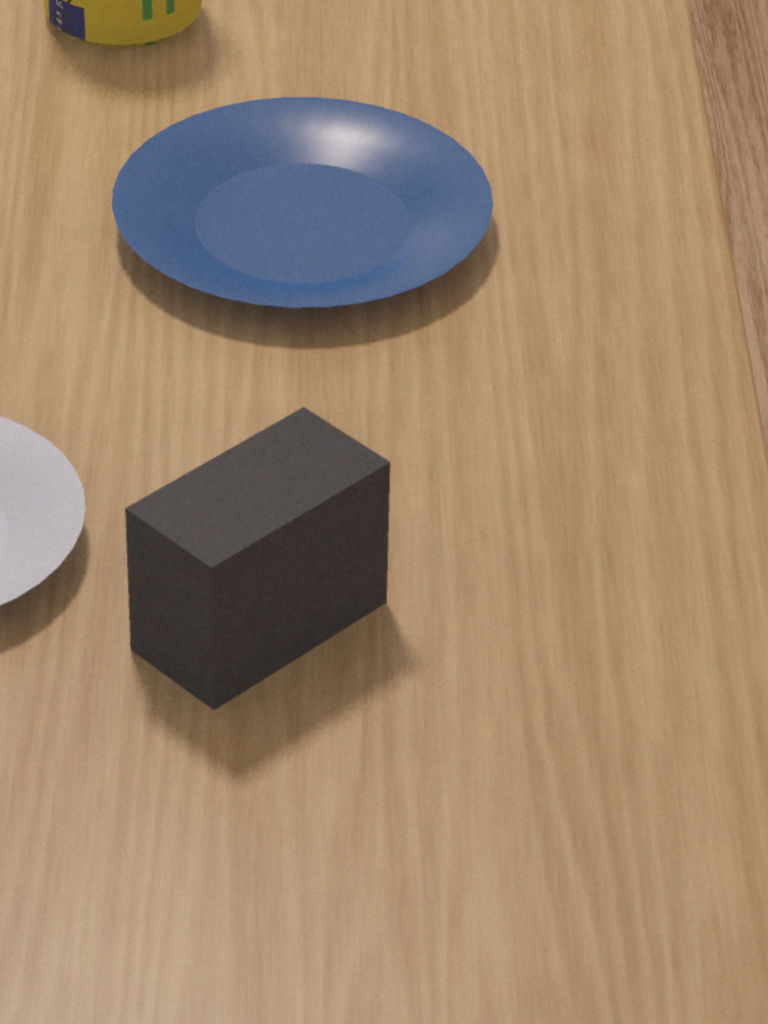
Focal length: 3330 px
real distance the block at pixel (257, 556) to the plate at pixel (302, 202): 0.36 m
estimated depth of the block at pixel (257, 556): 1.33 m
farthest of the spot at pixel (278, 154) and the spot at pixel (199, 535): the spot at pixel (278, 154)
